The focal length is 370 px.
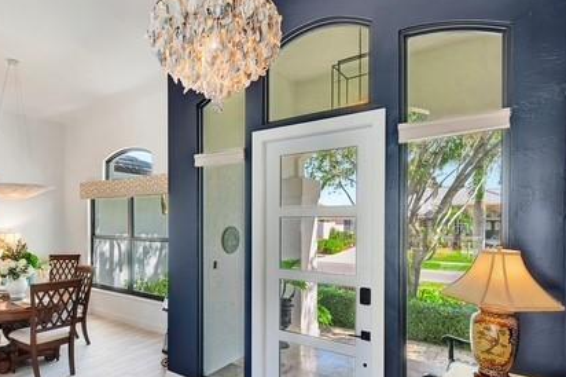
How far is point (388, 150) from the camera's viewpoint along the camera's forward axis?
8.19ft

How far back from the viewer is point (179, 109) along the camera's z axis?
347 cm

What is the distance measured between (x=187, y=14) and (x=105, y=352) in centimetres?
407

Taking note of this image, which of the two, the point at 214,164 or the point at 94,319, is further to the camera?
the point at 94,319

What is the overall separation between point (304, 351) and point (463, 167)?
1.65m

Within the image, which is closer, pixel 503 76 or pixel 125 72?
pixel 503 76

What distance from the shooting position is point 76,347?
4.18 metres

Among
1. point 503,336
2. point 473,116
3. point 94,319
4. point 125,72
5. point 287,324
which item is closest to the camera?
point 503,336

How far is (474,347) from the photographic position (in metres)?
1.87

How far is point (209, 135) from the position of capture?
338cm

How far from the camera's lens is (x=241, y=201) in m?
3.15

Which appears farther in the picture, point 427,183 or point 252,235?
point 252,235

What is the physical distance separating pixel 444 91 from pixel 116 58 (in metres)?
3.36

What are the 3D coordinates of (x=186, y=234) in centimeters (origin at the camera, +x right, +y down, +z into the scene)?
(-93, 44, 337)

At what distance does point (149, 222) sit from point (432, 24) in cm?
435

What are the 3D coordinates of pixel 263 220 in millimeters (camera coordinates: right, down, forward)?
(-177, 265, 2941)

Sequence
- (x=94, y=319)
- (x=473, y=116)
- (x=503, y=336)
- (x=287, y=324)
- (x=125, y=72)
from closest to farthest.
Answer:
1. (x=503, y=336)
2. (x=473, y=116)
3. (x=287, y=324)
4. (x=125, y=72)
5. (x=94, y=319)

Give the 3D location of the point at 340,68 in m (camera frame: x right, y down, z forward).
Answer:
(0.37, -0.84, 2.83)

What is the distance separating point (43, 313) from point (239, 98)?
2788 mm

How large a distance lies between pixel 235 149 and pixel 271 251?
35.2 inches

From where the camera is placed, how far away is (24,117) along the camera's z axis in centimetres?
572

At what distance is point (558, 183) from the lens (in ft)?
6.86

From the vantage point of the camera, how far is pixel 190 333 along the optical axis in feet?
10.7
